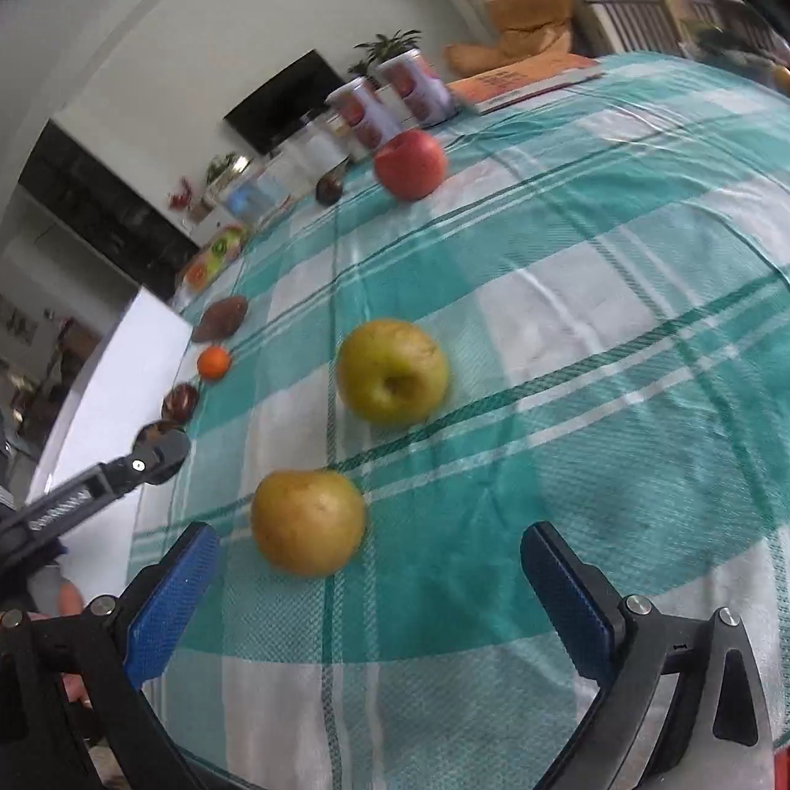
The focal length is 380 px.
Looking at the yellow fruit seen at column 306, row 515, how wide is it? 47 millimeters
How far back from the lens is the cloth seen at column 624, row 268? 144 millimeters
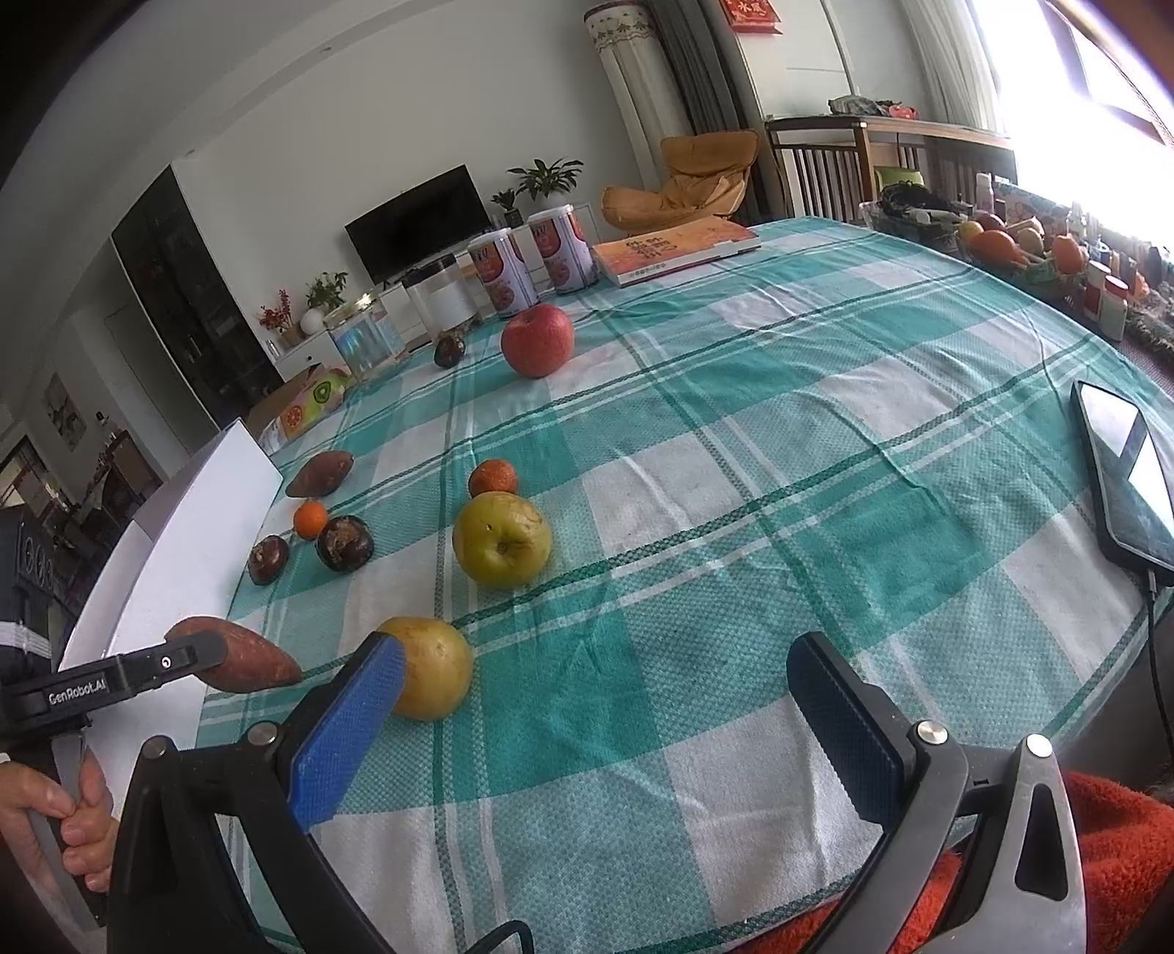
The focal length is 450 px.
Looking at the yellow-green apple seen at column 499, row 531, how wide is it? 49 millimeters
How far back from the lens is the red apple seen at column 540, row 339? 370 millimeters
